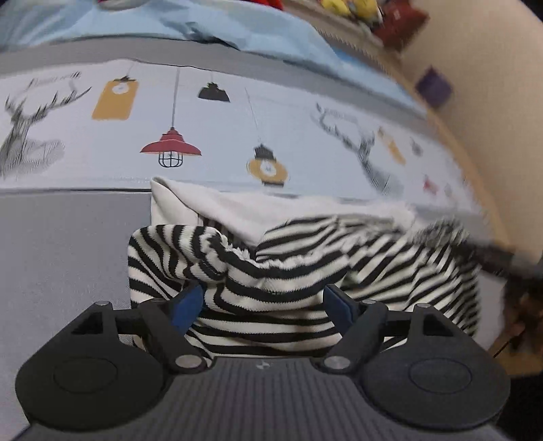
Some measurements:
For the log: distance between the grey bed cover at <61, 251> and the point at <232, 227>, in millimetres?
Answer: 179
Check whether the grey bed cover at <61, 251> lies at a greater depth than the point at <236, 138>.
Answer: nope
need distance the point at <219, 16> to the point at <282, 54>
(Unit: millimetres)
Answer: 205
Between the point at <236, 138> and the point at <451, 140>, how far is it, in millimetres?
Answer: 1013
